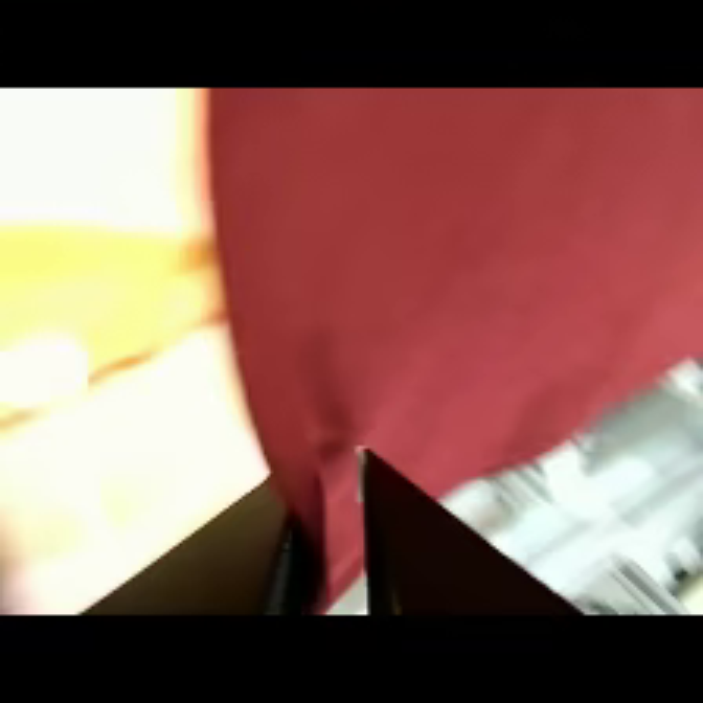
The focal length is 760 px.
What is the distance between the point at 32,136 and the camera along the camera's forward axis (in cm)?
11.6

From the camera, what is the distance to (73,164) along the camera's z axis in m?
0.122
